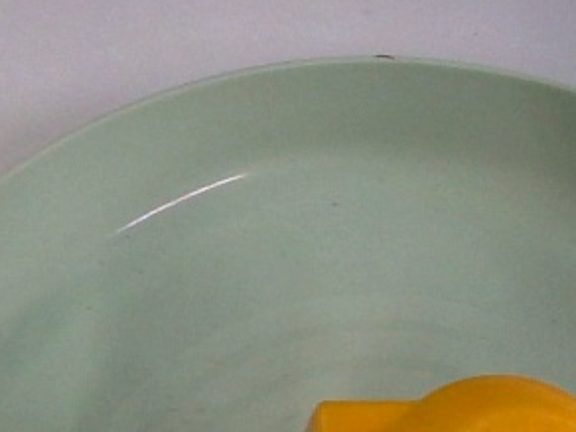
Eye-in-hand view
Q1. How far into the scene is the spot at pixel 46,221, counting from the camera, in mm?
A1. 126 mm.

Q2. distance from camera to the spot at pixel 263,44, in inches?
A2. 6.5 in.

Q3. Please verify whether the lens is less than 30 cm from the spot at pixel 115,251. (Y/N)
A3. Y.

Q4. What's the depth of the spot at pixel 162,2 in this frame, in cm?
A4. 17.1 cm.

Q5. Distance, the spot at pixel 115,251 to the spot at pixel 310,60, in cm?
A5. 4.5 cm.

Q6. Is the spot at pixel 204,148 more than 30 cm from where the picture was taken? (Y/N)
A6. N.

